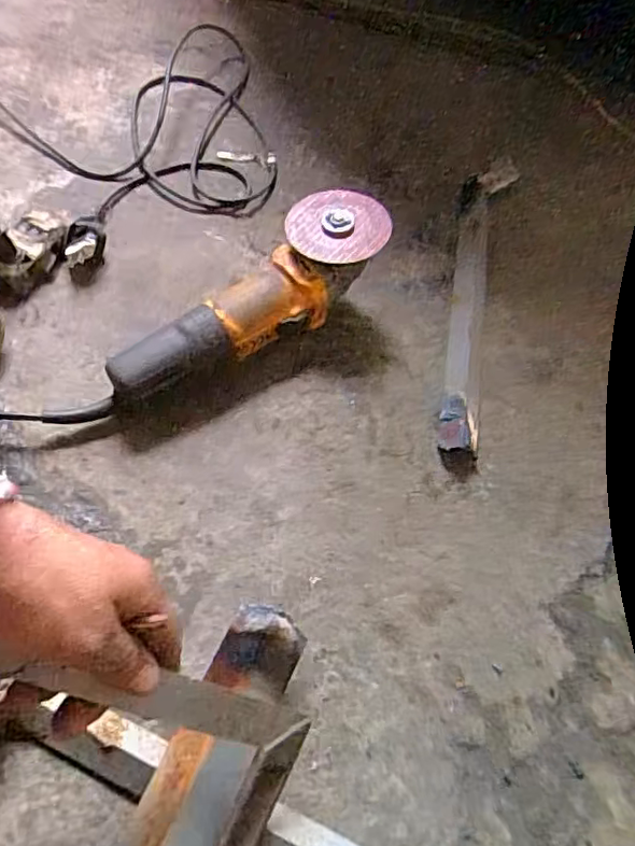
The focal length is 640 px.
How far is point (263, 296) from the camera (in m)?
0.533
